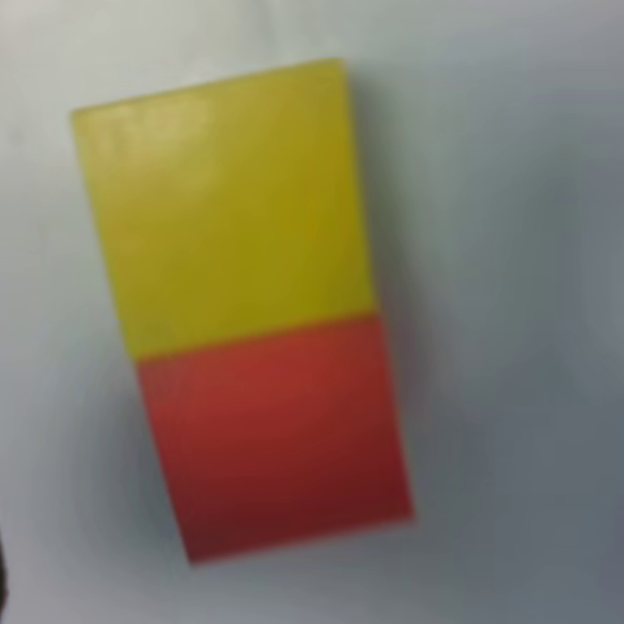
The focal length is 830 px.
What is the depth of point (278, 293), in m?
0.130
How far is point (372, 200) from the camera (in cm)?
14.6
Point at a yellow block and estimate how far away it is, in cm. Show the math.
Pixel: (270, 255)
Opposite edges: (101, 237), (358, 184)
Apparent size = √((358 - 101)² + (237 - 184)²) = 262 px
Real size ≈ 4.0 cm
Distance = focal length · real size / apparent size = 830 · 4.0 / 262 = 12.7 cm
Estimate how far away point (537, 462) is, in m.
0.162
